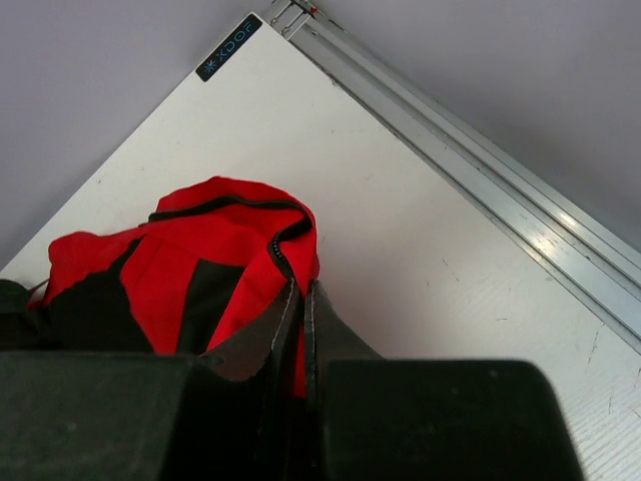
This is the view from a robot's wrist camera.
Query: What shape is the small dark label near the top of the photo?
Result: It is a narrow rectangle with slightly rounded corners.
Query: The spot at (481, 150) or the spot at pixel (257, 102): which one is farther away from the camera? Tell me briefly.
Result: The more distant is the spot at pixel (257, 102).
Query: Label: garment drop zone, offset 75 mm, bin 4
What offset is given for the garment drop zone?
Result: The offset given is 75 mm.
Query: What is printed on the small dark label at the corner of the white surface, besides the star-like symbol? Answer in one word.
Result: XDOF
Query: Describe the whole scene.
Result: A dark two-jawed gripper reaches in from the bottom of the photo and meets a crumpled piece of red and black fabric. The fabric lies on a white surface with a few marks and scratches. A silvery metal rail runs along one edge of the surface, and the background is plain grey.
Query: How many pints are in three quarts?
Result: There are six pints in three quarts.
